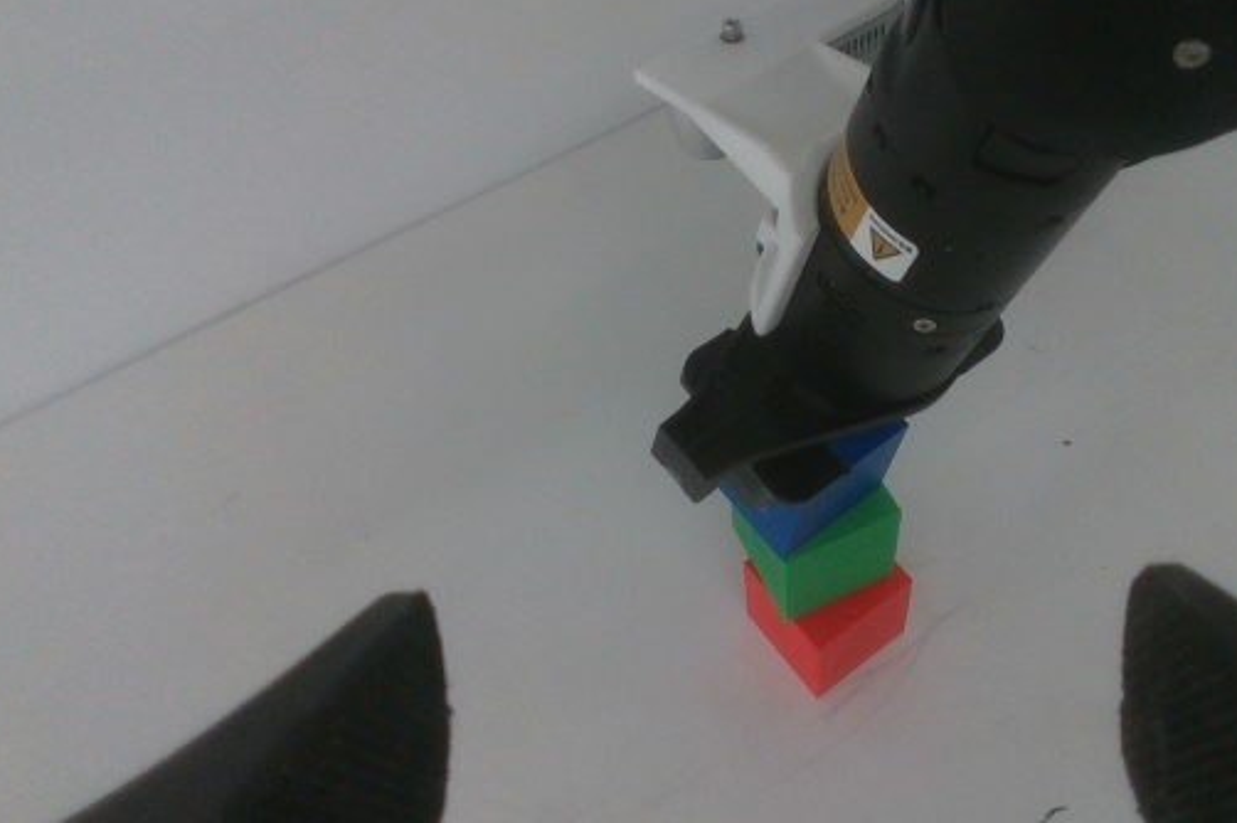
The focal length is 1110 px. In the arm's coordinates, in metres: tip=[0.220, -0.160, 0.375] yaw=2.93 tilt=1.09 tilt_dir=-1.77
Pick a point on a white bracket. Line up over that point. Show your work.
White bracket: pixel (747, 119)
Spot straight below the gripper: below the image
Gap right in the image ~ -0.007 m
Gap up in the image ~ 0.179 m
Image right, in the arm's axes = (cos(yaw), sin(yaw)) = (cos(2.93), sin(2.93)) = (-0.978, 0.210)
Image up, in the arm's axes = (-sin(yaw), cos(yaw)) = (-0.210, -0.978)
Move = gap right * image right + gap up * image up = -0.007 * (-0.978, 0.210) + 0.179 * (-0.210, -0.978) = (-0.031, -0.177) m
New position = tip + move = (0.220, -0.160) + (-0.031, -0.177) = (0.189, -0.337) m
Length of the move = sqrt((-0.031)**2 + (-0.177)**2) = 0.180 m
Lined up to begin with (within 0.02 m)? 0.180 >= 0.02, so no
